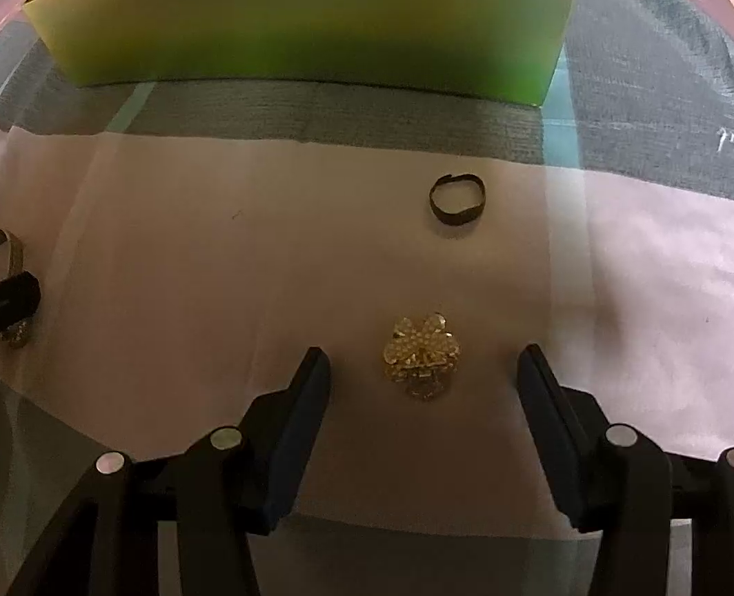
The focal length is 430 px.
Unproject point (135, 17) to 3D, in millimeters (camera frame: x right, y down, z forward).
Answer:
(-114, -122, 143)

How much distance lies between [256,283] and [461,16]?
0.385ft

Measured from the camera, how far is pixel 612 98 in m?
0.15

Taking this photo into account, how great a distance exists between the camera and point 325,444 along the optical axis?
12.3cm

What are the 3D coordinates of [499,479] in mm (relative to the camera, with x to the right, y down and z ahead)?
(37, 55, 114)

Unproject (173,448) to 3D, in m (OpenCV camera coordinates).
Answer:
(-0.066, 0.051, 0.126)

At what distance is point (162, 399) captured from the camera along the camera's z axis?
0.13m

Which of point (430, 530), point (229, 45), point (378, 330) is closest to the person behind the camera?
point (430, 530)

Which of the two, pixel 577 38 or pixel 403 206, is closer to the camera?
pixel 403 206

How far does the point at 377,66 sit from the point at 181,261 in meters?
0.11

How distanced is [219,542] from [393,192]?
12.5cm

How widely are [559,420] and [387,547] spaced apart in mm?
66

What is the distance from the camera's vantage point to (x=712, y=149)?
0.461 ft

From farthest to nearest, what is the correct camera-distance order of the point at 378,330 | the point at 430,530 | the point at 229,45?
the point at 229,45 > the point at 378,330 > the point at 430,530

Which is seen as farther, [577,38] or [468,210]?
[577,38]

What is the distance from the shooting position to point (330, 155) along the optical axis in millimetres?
157

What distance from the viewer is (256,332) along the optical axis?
13.7 cm

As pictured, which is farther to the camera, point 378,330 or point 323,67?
point 323,67

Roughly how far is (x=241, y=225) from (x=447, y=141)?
85 millimetres

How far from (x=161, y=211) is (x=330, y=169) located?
0.239 feet

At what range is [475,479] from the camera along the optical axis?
0.12m

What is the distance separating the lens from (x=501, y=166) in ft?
0.48

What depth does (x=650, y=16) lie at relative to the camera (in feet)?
0.57
